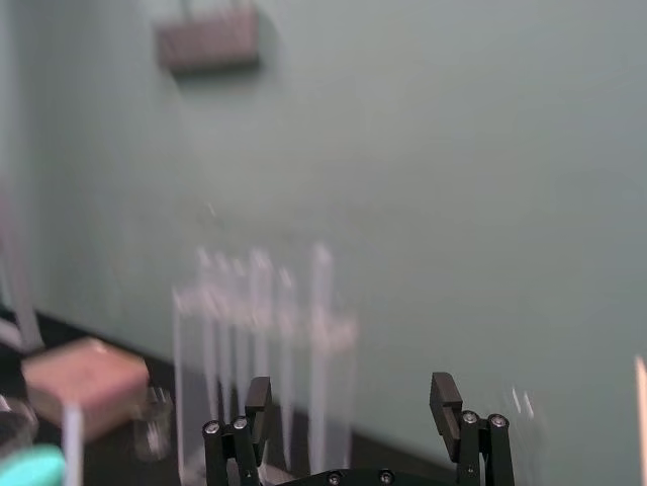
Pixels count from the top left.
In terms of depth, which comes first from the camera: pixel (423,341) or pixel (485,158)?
pixel (485,158)

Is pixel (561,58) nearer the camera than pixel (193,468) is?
no

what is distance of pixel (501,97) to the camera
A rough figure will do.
roughly 57 cm

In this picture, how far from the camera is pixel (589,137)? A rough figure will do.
roughly 52 cm

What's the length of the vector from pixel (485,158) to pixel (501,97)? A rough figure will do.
roughly 9 cm

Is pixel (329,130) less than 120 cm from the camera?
yes

